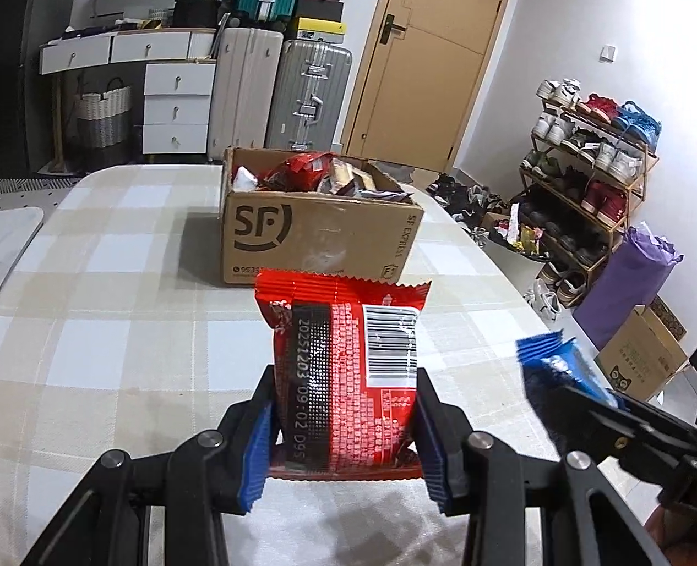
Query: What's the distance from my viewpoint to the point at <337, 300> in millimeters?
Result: 107
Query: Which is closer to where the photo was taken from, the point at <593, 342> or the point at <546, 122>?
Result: point at <593, 342>
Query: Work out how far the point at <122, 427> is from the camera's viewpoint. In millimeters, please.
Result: 200
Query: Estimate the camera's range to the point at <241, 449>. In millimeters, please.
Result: 68
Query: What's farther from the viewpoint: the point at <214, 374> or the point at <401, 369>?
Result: point at <214, 374>
